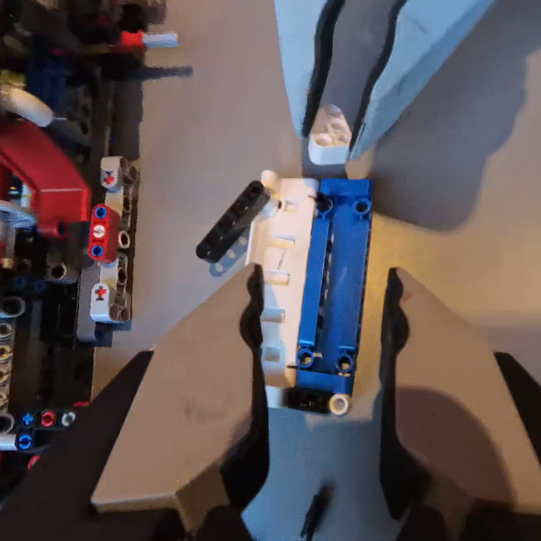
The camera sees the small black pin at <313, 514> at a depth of 15 cm.
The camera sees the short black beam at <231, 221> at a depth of 17 cm.
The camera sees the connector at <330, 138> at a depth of 14 cm.
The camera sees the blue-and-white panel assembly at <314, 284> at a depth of 16 cm.
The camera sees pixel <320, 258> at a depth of 16 cm.
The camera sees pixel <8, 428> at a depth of 14 cm.
